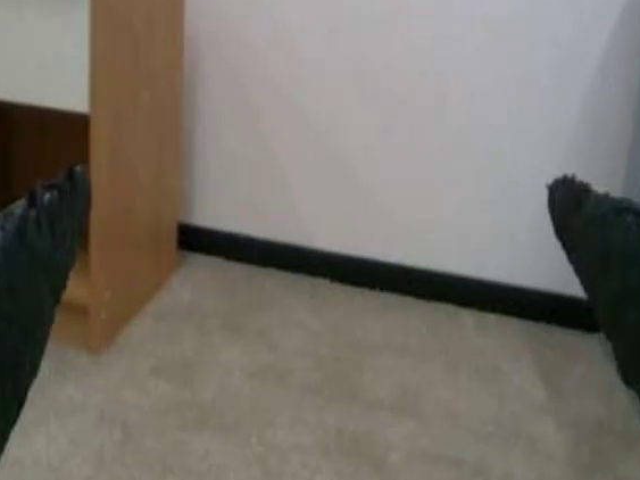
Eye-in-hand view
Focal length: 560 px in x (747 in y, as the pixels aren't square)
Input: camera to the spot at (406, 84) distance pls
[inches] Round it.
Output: About 42 in.
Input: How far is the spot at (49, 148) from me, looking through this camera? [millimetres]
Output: About 1096 mm.
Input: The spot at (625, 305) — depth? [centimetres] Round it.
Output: About 11 cm.
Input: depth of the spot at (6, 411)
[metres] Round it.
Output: About 0.08 m.
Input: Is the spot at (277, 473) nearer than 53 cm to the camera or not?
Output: No.
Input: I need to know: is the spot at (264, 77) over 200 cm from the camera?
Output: No.
